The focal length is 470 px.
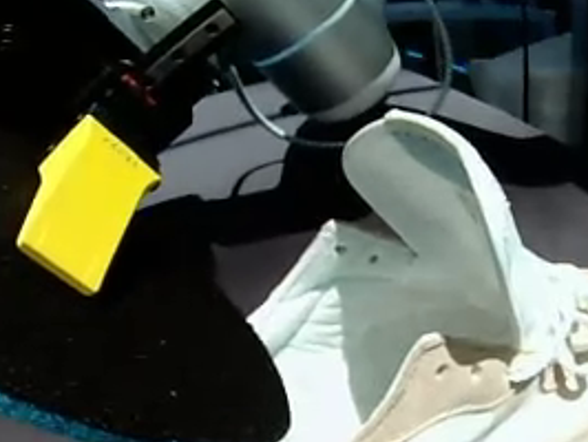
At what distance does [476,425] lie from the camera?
0.465 ft

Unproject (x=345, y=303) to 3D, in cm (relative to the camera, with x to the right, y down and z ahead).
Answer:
(2.1, 3.3, 18.3)

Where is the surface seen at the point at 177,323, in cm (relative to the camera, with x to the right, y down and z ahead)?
(-3.1, 2.6, 11.9)

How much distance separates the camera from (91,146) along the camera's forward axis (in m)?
0.10

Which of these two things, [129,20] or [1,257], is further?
[129,20]

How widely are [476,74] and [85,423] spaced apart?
2371 millimetres

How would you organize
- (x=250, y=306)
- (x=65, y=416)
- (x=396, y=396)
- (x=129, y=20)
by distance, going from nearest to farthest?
(x=65, y=416), (x=396, y=396), (x=129, y=20), (x=250, y=306)

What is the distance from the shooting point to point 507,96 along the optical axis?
1936mm

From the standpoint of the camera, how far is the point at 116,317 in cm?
9.6

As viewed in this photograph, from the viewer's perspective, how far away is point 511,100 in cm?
192.0

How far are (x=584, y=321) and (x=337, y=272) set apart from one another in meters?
0.12

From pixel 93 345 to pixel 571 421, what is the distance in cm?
19.1

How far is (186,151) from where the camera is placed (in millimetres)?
681

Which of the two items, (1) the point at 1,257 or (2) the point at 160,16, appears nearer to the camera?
(1) the point at 1,257

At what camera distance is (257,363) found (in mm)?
141

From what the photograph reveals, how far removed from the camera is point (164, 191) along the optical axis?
0.56 m

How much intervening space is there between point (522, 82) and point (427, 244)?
1958mm

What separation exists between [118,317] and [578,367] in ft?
0.60

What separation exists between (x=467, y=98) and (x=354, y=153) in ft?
2.14

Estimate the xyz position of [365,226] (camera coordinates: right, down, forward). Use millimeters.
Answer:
(27, 2, 180)

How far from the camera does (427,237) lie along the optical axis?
0.17m

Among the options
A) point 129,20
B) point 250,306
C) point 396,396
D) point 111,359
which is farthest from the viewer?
point 250,306

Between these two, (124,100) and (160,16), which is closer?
(124,100)
